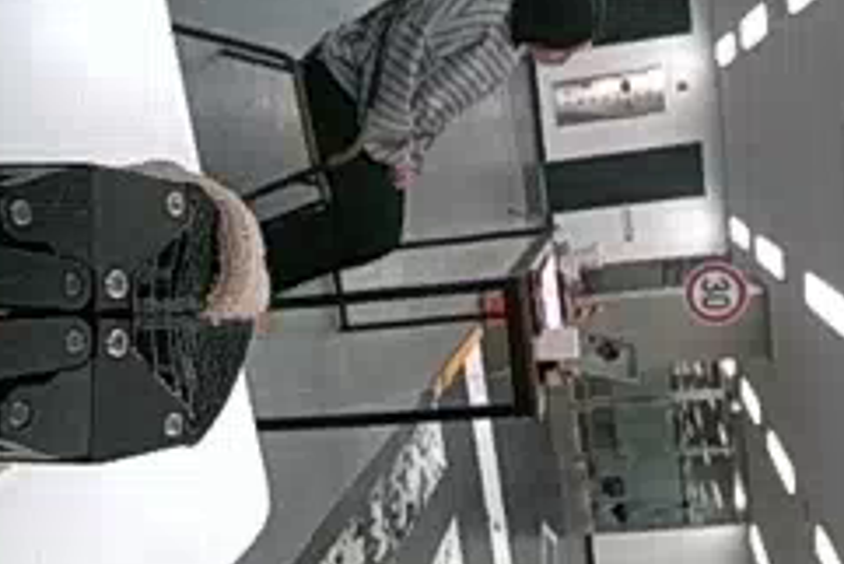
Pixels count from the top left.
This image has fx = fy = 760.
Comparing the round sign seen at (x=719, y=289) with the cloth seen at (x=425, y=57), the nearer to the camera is the cloth.
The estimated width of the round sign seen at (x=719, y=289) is 0.46 metres.
